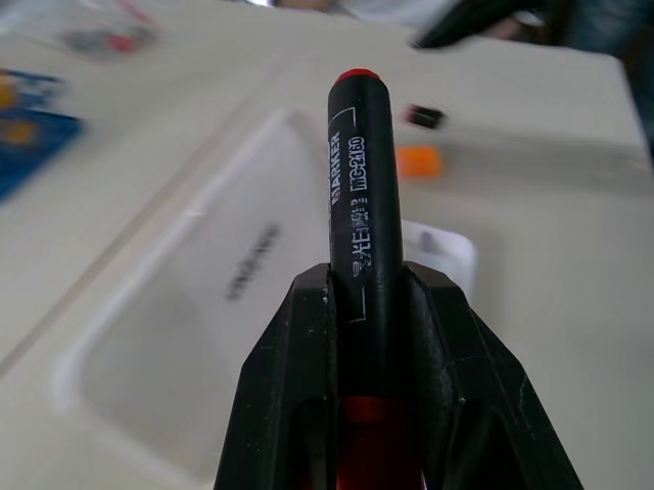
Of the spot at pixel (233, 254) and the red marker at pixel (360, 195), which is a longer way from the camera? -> the spot at pixel (233, 254)
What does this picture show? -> It shows a gripper holding a marker above a pale table with a white tray and a few small items on it.
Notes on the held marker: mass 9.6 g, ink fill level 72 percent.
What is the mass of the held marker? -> 9.6 g
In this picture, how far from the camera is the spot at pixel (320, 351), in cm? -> 6.2 cm
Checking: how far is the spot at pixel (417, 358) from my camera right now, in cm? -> 7.4 cm
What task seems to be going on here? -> Picking up or placing a marker
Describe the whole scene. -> A dark gripper holds a black and red marker upright in front of the camera. Behind it, out of focus, a white plastic tray or box sits on a pale tabletop with a small orange object and a small dark object nearby. A blue and yellow item and a clear bag with something red in it are toward the upper left.
